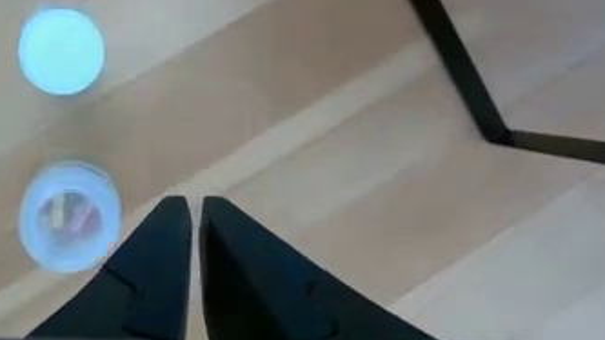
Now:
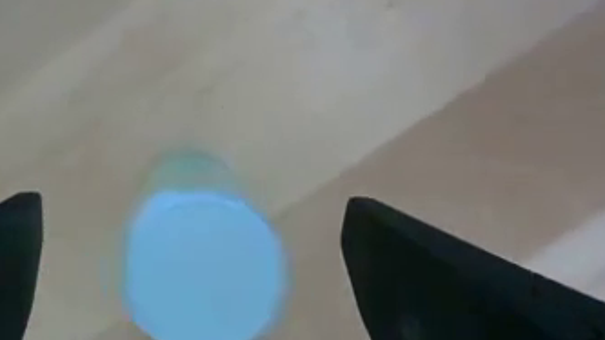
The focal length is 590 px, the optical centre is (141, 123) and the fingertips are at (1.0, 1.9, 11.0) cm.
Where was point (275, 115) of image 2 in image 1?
[130, 16]
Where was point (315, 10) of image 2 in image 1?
out of view
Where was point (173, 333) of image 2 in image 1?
[46, 82]
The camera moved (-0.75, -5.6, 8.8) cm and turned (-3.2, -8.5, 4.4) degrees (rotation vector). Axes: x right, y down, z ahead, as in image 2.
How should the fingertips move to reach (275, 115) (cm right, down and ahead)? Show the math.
Same point in image 1: (130, 16)
Lens distortion: small
Without the rotation = (130, 16) rotated by (3.2, 8.5, -4.4) degrees = (209, -22)
Shift in y = -22 - 115 = -137 px
Pixels from centre = -22 - 123 = -145 px
Depth = (focal length · move down - pixels from centre · move ahead) / shift = (590 · (-5.6) - (-145) · 8.8) / (-137) = (-3304 - (-1276)) / (-137) = -2028 / (-137) = 14.8 cm
Right of the camera = (x - centre x) · depth / focal length = (275 - 141) · 14.8 / 590 = 3.4 cm
Down from the camera = (y - centre y) · depth / focal length = (115 - 123) · 14.8 / 590 = -0.2 cm
From the fingertips = (right, down, depth) - fingertips = (3.4, -0.2, 14.8) - (1.0, 1.9, 11.0) = (2.4, -2.1, 3.8) cm
If I closed now, would that point be between the fingertips? no
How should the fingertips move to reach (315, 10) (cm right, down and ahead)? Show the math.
Same point in image 1: out of view, so can't triangulate
Estimated depth ≈ 14.9 cm
Right of the camera = (x - centre x) · depth / focal length = (315 - 141) · 14.9 / 590 = 4.4 cm
Down from the camera = (y - centre y) · depth / focal length = (10 - 123) · 14.9 / 590 = -2.9 cm
From the fingertips = (right, down, depth) - fingertips = (4.4, -2.9, 14.9) - (1.0, 1.9, 11.0) = (3.4, -4.8, 3.9) cm
If I closed now, would that point be between the fingertips? no
